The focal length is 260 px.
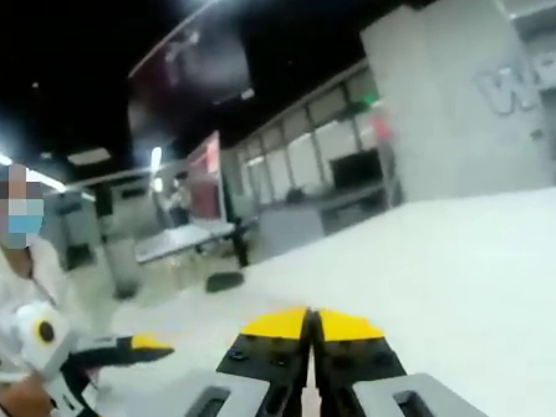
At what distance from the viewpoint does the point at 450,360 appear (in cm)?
19.2

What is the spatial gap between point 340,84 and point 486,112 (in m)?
2.523

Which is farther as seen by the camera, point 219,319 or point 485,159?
point 485,159

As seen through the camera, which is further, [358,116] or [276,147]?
[276,147]

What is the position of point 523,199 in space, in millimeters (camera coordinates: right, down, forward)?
(758, -7, 552)

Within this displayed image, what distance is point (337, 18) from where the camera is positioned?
2.826m

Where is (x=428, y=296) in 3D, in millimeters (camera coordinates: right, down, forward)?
(221, 138, 332)

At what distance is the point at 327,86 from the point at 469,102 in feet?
8.357

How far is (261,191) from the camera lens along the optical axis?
231.39 inches

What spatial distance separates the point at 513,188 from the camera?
6.436 ft

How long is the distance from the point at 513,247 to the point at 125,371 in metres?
0.693

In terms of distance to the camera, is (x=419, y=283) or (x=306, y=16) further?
(x=306, y=16)

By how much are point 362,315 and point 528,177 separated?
288.0 centimetres

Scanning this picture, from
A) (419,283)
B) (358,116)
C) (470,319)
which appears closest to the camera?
(470,319)

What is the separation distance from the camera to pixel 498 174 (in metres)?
2.109

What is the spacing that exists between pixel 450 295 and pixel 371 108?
3.833 metres

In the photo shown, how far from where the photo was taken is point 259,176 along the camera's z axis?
5.841 m

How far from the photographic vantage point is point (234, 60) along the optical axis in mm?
585

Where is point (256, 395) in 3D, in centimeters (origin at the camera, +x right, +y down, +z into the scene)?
(-0.6, 4.5, 5.2)

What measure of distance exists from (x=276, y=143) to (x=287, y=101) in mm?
946

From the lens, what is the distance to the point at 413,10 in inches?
91.75

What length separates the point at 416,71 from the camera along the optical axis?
265.2cm

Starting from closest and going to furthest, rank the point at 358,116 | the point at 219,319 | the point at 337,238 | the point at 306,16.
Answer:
the point at 219,319, the point at 337,238, the point at 306,16, the point at 358,116
